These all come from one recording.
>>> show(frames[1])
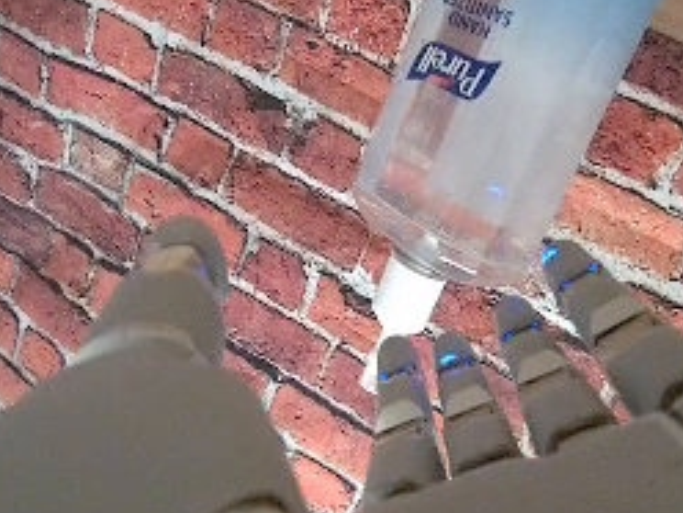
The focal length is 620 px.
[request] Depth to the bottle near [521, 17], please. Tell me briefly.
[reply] It's 248 millimeters away.
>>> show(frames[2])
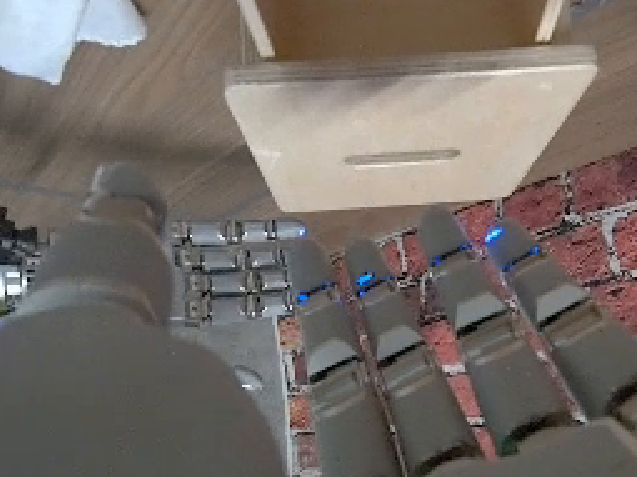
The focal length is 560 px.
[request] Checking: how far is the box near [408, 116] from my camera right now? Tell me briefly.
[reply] Maybe 254 millimeters.
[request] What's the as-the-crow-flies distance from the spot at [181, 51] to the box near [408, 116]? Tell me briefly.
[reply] I get 211 millimeters.
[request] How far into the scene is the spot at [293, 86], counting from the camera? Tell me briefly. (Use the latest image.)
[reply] Roughly 229 millimeters from the viewpoint.
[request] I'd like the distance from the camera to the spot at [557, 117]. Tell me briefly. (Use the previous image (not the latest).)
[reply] Around 256 millimeters.
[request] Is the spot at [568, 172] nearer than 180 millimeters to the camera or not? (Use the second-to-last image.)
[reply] No.
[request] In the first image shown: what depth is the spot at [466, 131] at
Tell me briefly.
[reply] Approximately 260 millimeters.
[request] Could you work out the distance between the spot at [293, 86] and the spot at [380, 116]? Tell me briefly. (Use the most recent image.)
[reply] I get 45 millimeters.
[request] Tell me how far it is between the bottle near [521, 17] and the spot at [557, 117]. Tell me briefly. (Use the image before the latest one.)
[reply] 39 millimeters or so.
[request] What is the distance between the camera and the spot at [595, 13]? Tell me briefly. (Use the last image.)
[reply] Approximately 375 millimeters.
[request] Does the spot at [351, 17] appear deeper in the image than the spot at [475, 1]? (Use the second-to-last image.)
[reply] Yes.
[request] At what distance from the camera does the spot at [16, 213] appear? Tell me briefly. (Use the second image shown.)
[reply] Approximately 696 millimeters.
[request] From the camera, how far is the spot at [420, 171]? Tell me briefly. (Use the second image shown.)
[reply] 312 millimeters or so.
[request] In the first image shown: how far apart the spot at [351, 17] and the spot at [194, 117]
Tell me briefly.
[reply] roughly 220 millimeters
